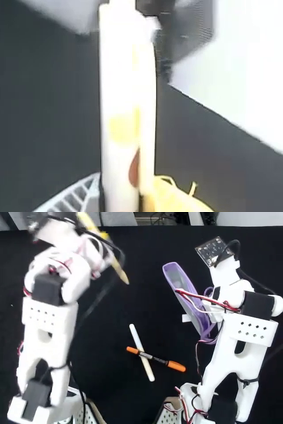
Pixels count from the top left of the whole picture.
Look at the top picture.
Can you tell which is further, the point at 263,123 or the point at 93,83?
the point at 263,123

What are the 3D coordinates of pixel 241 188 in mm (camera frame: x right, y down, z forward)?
(136, 112, 553)

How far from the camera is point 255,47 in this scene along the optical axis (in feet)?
3.088

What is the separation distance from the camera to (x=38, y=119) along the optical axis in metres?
0.417

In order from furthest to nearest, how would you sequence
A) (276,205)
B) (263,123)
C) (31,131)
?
1. (263,123)
2. (276,205)
3. (31,131)

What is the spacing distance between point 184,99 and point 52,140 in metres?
0.218

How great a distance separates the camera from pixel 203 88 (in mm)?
1035

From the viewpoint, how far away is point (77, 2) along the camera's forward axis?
1.712 feet

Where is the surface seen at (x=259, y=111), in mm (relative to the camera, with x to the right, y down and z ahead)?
(257, 11, 885)

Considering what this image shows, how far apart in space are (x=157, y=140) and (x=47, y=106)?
0.146 m

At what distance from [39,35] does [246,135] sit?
33.5cm

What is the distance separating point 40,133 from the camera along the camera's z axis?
411 mm

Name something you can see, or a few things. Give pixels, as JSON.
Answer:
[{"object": "pen", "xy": [121, 153]}]

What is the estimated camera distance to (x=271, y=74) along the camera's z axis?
886 millimetres

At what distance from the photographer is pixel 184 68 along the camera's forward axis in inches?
43.73

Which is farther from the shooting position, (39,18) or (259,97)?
(259,97)

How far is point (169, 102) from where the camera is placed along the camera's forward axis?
0.542m

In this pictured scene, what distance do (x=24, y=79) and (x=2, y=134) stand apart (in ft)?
0.227
